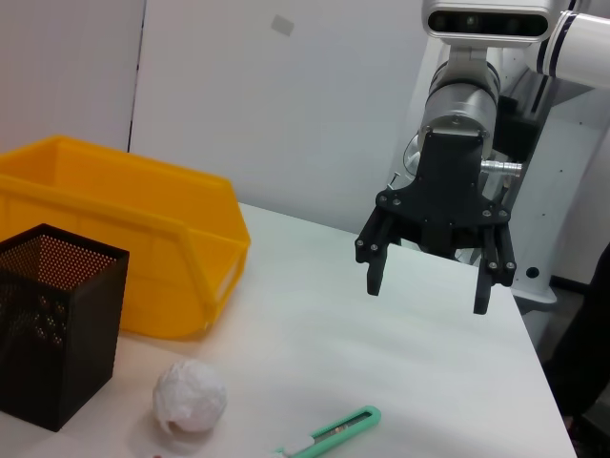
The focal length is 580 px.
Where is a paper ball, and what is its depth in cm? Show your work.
Position in the image: (189, 395)
Endpoints: (154, 397), (226, 394)
Size in pixels = sqrt((226 - 154)^2 + (397 - 394)^2) = 72 px
Real size: about 5.0 cm
Depth = focal length * real size / size in pixels = 580 * 5.0 / 72 = 40.3 cm
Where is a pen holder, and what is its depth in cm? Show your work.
Position in the image: (62, 279)
Endpoints: (40, 426), (67, 232)
Size in pixels = sqrt((67 - 40)^2 + (426 - 232)^2) = 196 px
Real size: about 13.4 cm
Depth = focal length * real size / size in pixels = 580 * 13.4 / 196 = 39.7 cm
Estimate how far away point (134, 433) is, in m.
0.408
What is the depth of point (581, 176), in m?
2.035
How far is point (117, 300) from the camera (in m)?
0.419
